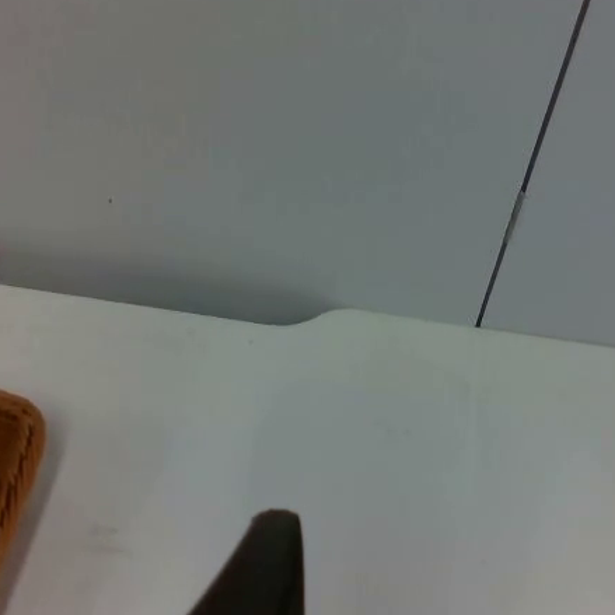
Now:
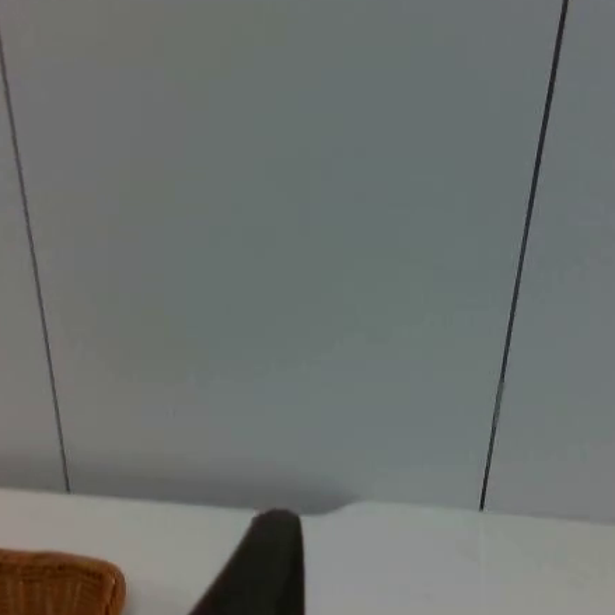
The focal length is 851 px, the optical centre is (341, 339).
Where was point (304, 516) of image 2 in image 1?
[269, 325]
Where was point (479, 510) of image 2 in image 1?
[475, 326]
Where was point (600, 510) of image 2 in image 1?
[613, 336]
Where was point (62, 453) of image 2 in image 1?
out of view
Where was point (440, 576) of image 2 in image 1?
[420, 409]
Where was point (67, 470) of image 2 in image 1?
out of view
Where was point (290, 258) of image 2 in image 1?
[253, 14]
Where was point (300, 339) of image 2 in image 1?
[267, 123]
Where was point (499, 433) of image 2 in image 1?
[509, 250]
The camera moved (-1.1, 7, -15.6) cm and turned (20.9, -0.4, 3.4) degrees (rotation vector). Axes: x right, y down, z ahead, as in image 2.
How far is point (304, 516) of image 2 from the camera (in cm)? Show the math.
Same point in image 1: (269, 325)
Lens distortion: small
With the camera's turn undone = (269, 325) rotated by (-20.9, 0.4, -3.4) degrees = (280, 652)
Shift in y = 652 - 516 = 136 px
Pixels from centre = 652 - 339 = 313 px
Depth = (focal length * move down - pixels from centre * move ahead) / shift = (851 * 7 - 313 * (-15.6)) / 136 = (5957 - (-4882.8)) / 136 = 10839.8 / 136 = 79.7 cm
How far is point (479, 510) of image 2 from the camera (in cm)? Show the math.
Same point in image 1: (475, 326)
Lens distortion: small
With the camera's turn undone = (475, 326) rotated by (-20.9, 0.4, -3.4) degrees = (498, 640)
Shift in y = 640 - 510 = 130 px
Pixels from centre = 640 - 339 = 301 px
Depth = (focal length * move down - pixels from centre * move ahead) / shift = (851 * 7 - 301 * (-15.6)) / 130 = (5957 - (-4695.6)) / 130 = 10652.6 / 130 = 81.9 cm
